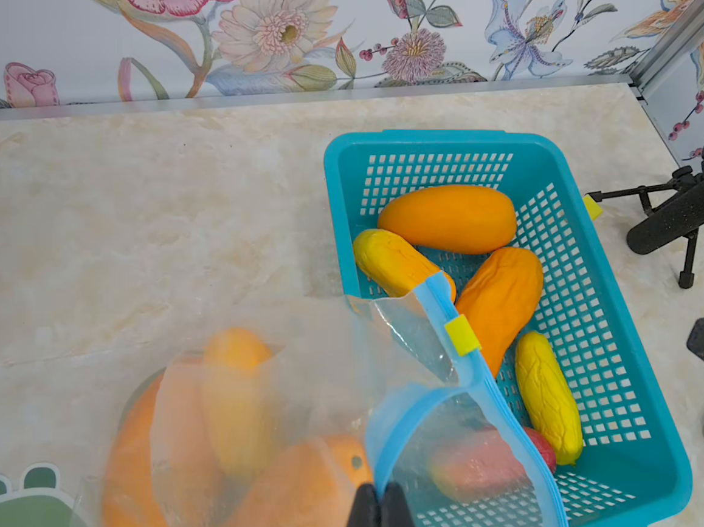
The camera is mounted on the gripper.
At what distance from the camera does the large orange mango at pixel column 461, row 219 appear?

41.2 centimeters

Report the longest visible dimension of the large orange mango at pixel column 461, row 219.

14.4 centimeters

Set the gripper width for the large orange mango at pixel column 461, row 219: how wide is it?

6.3 centimeters

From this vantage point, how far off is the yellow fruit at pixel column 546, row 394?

39.7 centimeters

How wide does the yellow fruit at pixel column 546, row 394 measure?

4.4 centimeters

